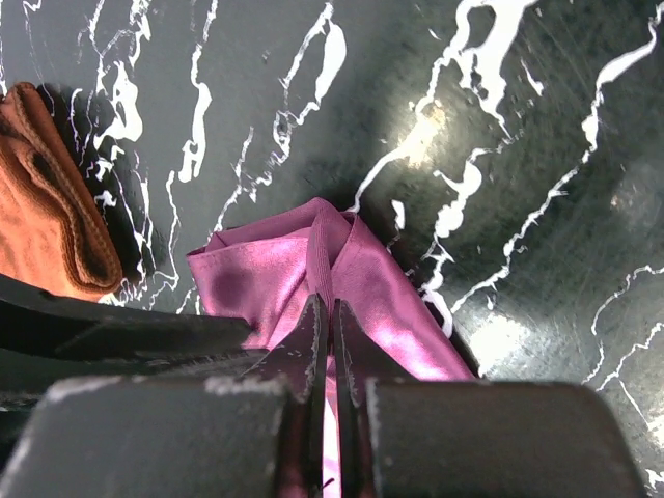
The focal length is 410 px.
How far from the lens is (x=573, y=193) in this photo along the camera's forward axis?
128mm

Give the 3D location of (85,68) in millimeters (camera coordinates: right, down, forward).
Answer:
(-141, -104, 226)

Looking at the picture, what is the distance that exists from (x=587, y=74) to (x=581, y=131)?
16mm

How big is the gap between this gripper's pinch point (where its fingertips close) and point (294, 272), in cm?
3.6

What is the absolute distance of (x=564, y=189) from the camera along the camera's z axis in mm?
128

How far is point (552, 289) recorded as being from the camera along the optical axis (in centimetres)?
14.0

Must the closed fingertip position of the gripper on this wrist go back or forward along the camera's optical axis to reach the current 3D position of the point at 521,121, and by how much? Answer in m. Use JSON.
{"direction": "back", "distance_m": 0.020}

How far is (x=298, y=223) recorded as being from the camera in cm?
17.6

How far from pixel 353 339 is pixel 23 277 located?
30.3cm

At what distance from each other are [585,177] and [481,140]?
3.4 centimetres

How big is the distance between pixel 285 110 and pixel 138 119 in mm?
98

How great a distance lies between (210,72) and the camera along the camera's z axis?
0.18 meters

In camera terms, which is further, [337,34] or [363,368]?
[337,34]

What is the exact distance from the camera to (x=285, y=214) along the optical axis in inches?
7.06

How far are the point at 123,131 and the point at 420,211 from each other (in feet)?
0.57

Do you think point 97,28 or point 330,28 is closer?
point 330,28

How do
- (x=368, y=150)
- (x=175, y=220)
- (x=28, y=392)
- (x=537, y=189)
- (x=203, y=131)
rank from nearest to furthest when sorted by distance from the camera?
1. (x=28, y=392)
2. (x=537, y=189)
3. (x=368, y=150)
4. (x=203, y=131)
5. (x=175, y=220)

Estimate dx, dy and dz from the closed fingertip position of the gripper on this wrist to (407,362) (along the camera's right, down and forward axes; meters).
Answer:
(0.031, 0.025, 0.018)

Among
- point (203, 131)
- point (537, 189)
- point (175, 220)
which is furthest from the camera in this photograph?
point (175, 220)

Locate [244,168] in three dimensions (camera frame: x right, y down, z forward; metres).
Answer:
(-0.043, -0.040, 0.191)

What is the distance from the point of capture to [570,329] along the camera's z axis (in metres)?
0.14

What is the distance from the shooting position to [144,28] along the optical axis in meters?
0.20

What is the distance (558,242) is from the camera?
13.4 centimetres

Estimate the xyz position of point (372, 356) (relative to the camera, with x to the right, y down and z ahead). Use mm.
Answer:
(8, 23, 90)

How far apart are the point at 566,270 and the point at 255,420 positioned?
132 millimetres

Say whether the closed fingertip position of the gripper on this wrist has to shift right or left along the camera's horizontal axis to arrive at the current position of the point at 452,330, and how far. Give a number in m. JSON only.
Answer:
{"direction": "right", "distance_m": 0.049}

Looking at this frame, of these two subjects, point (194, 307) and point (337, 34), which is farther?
point (194, 307)
